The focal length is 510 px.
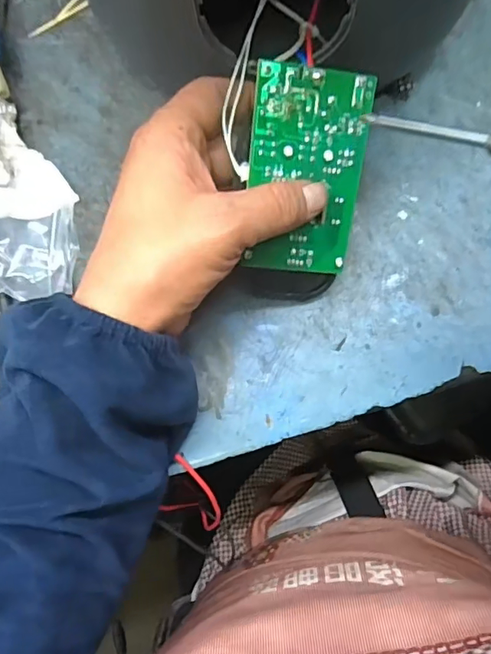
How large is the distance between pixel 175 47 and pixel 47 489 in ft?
0.762

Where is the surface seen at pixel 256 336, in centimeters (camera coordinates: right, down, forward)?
(0.7, 0.9, 32.7)

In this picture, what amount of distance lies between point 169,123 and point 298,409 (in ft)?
0.558

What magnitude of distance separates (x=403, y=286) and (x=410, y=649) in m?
0.211

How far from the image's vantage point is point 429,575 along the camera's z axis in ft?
0.975

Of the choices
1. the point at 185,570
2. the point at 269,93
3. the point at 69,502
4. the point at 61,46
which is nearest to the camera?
the point at 69,502

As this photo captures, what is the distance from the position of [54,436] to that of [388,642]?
20.1 cm

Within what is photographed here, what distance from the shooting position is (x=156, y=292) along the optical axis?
0.806 feet

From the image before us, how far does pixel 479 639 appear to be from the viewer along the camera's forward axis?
0.743 ft

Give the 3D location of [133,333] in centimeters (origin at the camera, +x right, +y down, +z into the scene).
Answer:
(-5.3, 0.5, 24.4)

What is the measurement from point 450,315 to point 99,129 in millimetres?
256

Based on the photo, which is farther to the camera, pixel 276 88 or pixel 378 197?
pixel 378 197

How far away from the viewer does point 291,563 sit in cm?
34.2

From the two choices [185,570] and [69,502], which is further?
[185,570]

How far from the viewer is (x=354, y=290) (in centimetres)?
33.0

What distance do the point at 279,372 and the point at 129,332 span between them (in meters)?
0.113

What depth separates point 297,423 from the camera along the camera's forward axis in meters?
0.315

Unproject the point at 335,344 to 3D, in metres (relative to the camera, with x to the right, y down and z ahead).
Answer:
(0.057, 0.014, 0.324)

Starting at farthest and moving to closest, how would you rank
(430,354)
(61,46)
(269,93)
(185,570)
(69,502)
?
(185,570), (61,46), (430,354), (269,93), (69,502)

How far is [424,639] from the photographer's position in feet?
0.777

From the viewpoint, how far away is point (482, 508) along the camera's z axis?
0.481m

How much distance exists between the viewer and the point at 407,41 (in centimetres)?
29.5
